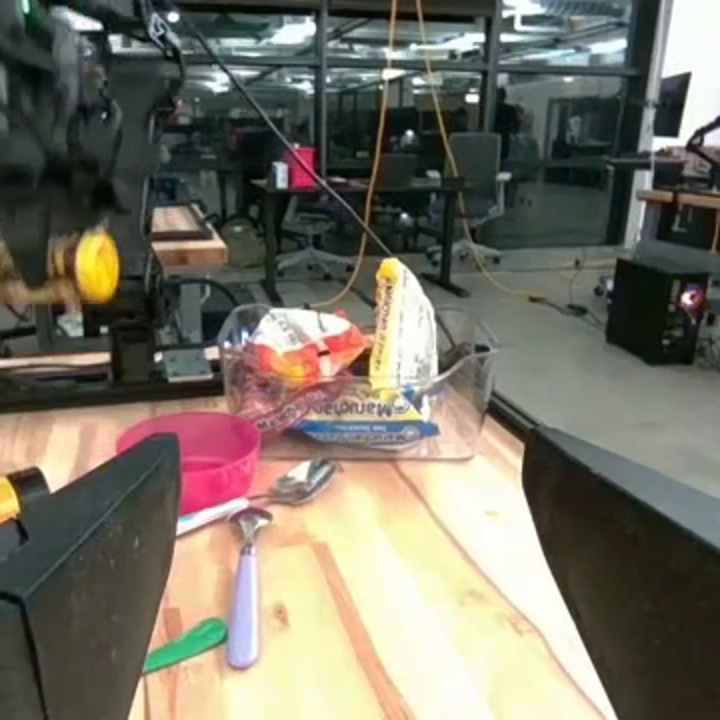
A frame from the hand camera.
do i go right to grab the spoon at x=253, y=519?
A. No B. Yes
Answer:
A
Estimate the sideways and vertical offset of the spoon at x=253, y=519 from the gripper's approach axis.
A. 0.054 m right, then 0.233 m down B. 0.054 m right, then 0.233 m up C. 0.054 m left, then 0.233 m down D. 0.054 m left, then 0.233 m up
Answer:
C
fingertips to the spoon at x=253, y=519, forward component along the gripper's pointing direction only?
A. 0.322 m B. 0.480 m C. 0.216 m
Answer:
A
